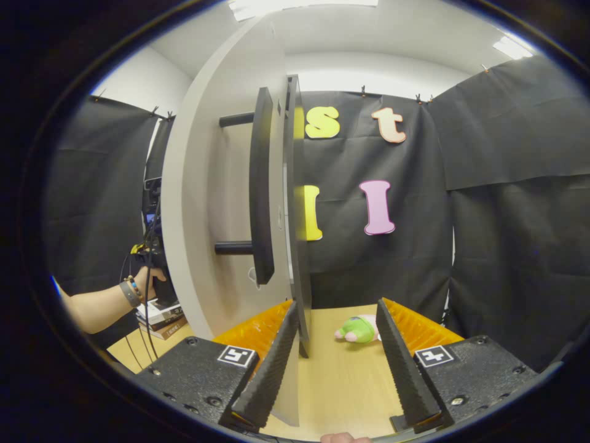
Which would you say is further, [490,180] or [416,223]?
[416,223]

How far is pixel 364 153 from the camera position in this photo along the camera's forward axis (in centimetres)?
96.3

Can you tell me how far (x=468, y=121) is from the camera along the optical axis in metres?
0.597

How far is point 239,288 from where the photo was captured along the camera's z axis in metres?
0.159

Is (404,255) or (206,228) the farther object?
(404,255)

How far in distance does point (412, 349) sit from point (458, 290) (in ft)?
3.797

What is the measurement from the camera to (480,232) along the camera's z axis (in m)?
0.641

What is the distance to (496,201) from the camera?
1.744ft

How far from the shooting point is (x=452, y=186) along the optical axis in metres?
0.811

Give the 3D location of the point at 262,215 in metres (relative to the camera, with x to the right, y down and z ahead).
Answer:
(-0.021, -0.005, 0.123)

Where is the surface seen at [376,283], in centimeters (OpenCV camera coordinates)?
(41.9, 37.8, 92.5)

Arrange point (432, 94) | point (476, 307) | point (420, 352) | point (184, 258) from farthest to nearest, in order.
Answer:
point (432, 94)
point (476, 307)
point (184, 258)
point (420, 352)

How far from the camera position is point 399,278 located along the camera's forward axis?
35.62 inches

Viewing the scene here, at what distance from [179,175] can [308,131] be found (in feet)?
3.489

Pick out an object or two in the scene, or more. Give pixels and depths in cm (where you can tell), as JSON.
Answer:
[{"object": "wooden bench", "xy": [340, 381]}, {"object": "green plush toy", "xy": [359, 329], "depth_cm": 51.0}]

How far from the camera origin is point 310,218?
981 mm

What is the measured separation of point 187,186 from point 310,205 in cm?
90.2

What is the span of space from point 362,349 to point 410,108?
4.961ft
